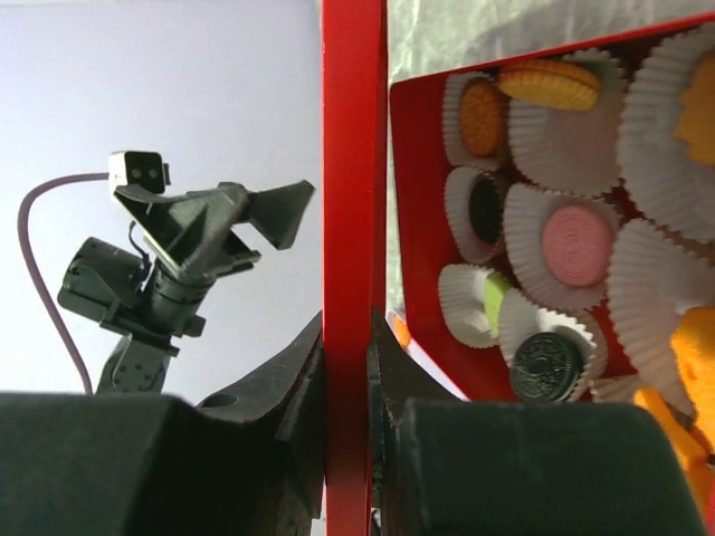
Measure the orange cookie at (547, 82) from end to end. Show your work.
Real size ≈ 4.6 cm
Edges: (500, 75), (599, 91)
Size in the image = √((599 − 500)² + (91 − 75)²) = 100 px
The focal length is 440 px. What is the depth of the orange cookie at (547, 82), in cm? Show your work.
Distance from the camera = focal length × real size ÷ size in the image = 440 × 4.6 ÷ 100 = 20.2 cm
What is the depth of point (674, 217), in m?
0.169
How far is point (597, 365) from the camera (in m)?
0.226
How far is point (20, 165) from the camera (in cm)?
61.9
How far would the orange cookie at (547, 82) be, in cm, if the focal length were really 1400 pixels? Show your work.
Distance from the camera = focal length × real size ÷ size in the image = 1400 × 4.6 ÷ 100 = 64.4 cm
